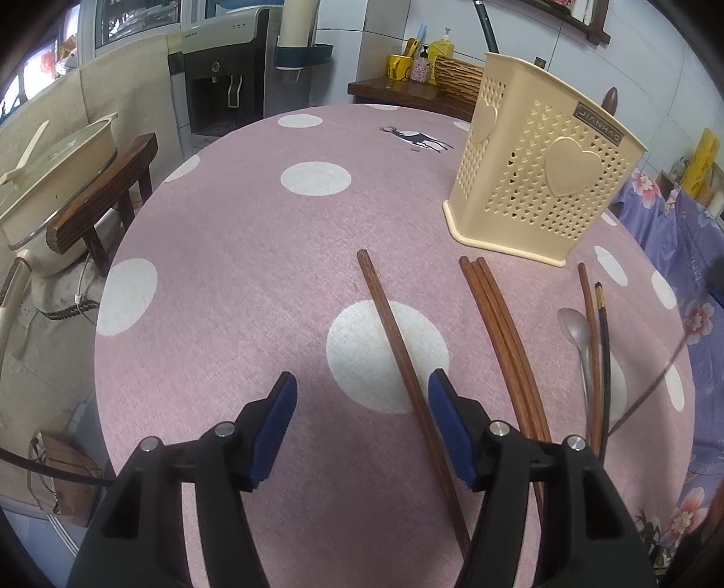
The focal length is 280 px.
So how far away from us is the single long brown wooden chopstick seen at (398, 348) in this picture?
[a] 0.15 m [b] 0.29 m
[a]
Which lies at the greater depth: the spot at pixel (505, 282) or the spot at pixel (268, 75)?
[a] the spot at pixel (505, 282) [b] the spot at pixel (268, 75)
[b]
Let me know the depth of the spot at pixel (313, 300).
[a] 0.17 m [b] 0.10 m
[a]
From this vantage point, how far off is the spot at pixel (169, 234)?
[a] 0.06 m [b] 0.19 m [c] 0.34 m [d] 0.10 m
[b]
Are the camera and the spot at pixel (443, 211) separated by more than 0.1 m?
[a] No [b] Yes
[b]
